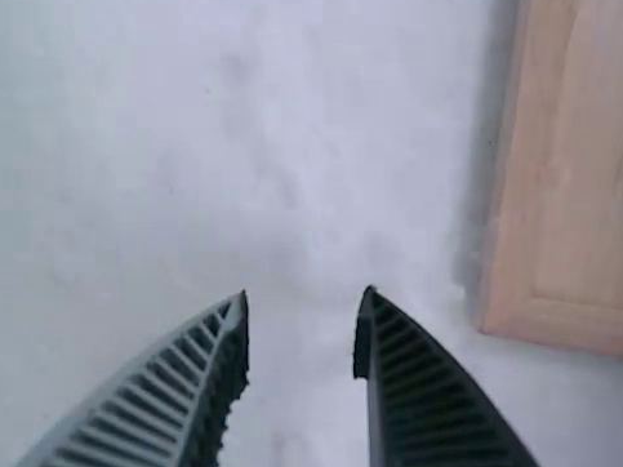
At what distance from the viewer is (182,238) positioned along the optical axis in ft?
0.494

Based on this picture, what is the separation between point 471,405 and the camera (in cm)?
10.1

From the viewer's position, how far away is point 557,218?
14.7cm

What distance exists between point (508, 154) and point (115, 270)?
103mm

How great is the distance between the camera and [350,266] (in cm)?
15.3

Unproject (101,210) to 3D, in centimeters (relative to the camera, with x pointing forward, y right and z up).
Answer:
(14.9, -5.5, 0.6)

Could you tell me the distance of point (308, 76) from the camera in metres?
0.145

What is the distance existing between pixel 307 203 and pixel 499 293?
52 mm

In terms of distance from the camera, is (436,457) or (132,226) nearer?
(436,457)

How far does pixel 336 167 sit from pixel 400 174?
16 millimetres

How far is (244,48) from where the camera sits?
0.473 feet

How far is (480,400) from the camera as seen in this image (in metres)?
0.102

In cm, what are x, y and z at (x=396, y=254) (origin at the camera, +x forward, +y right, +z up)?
(15.2, 2.2, -0.5)

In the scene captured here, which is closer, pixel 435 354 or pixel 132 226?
pixel 435 354

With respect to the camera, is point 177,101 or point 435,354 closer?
point 435,354

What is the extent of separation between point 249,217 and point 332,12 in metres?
0.055

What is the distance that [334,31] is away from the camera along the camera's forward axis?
144mm

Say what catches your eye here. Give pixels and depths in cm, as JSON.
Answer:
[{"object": "tray", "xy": [604, 158], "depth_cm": 14.5}]
